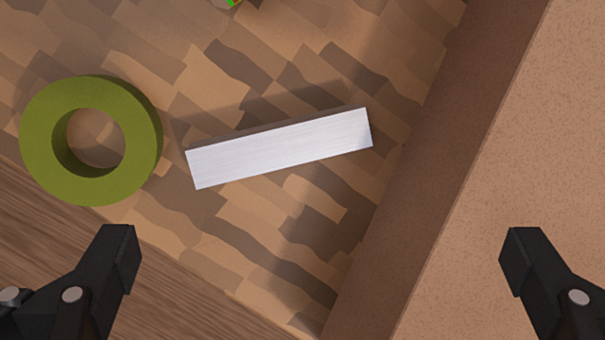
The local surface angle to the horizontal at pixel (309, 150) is 0°.
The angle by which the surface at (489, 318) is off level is 0°.
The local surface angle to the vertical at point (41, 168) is 90°.
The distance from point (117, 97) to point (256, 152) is 0.066 metres.
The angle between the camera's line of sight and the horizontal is 75°.
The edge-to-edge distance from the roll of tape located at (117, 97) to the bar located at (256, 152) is 0.013 metres.
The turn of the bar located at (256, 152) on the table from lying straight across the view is 13°.
